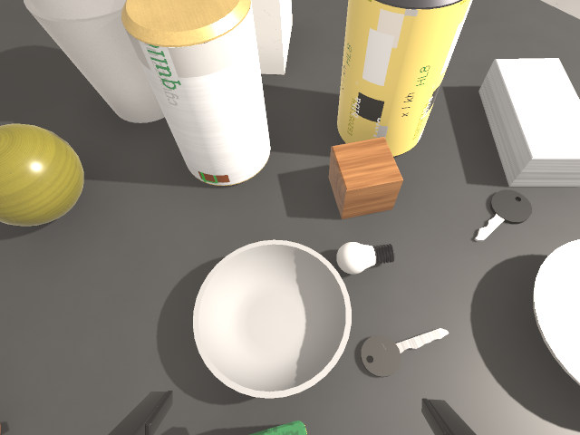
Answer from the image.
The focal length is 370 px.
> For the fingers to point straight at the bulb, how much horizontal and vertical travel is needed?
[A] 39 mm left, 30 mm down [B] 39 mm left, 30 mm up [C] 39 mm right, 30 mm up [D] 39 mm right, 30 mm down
[C] 39 mm right, 30 mm up
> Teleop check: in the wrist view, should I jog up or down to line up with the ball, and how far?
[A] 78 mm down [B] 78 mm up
[B] 78 mm up
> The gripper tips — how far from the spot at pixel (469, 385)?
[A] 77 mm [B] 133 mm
[B] 133 mm
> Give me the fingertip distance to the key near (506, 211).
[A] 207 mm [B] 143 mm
[A] 207 mm
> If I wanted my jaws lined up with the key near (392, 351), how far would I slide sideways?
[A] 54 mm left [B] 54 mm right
[B] 54 mm right
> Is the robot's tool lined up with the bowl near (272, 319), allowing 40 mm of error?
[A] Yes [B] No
[A] Yes
